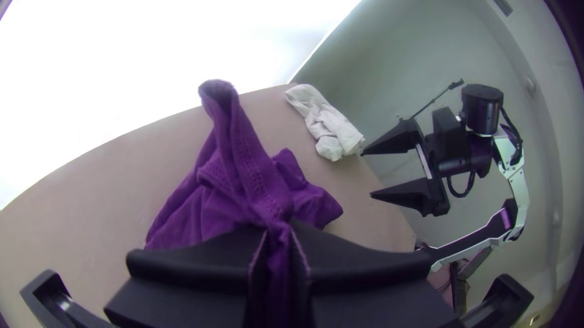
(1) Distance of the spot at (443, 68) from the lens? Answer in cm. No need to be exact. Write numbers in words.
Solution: one hundred twelve centimetres
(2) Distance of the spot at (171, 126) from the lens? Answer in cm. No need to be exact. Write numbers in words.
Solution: thirty-six centimetres
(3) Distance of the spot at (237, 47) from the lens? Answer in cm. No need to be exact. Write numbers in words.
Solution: fifty-eight centimetres
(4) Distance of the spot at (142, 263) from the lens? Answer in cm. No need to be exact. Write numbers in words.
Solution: four centimetres
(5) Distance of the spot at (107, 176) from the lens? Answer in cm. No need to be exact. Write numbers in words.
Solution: twenty-five centimetres
